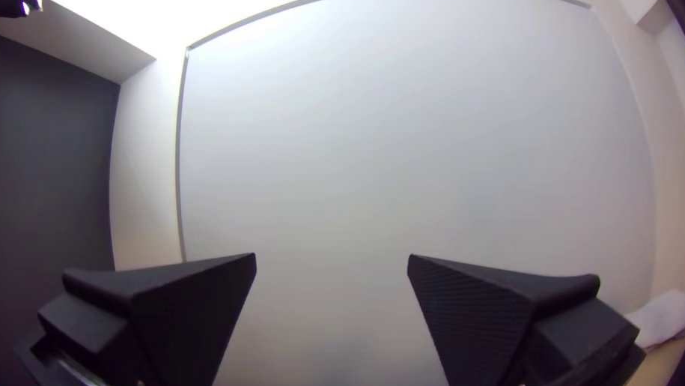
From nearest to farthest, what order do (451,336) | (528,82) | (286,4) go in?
(451,336) < (528,82) < (286,4)

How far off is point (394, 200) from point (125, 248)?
1.121m

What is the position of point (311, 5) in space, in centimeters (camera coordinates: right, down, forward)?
(-9.9, -65.7, 72.7)

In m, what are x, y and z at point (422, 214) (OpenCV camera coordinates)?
(0.198, 0.053, 0.617)

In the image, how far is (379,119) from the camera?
0.655m

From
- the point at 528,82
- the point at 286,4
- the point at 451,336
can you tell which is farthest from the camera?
the point at 286,4

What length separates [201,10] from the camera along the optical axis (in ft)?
2.772

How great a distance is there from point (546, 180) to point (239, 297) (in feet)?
2.544

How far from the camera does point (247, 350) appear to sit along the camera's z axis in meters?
0.670

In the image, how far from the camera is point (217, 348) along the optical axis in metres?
0.068

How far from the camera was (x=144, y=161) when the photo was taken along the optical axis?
2.703 feet

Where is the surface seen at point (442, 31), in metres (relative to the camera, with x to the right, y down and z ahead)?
(0.311, -0.492, 0.638)

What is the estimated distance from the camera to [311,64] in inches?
27.74

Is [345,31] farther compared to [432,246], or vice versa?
[345,31]

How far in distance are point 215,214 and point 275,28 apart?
2.172 ft

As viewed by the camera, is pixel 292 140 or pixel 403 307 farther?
pixel 292 140

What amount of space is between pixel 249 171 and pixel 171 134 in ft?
1.358

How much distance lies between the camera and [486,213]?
586mm

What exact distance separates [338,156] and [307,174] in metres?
0.094

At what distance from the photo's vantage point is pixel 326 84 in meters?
0.691

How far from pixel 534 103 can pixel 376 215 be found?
0.583m

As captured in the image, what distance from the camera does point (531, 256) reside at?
1.806 ft
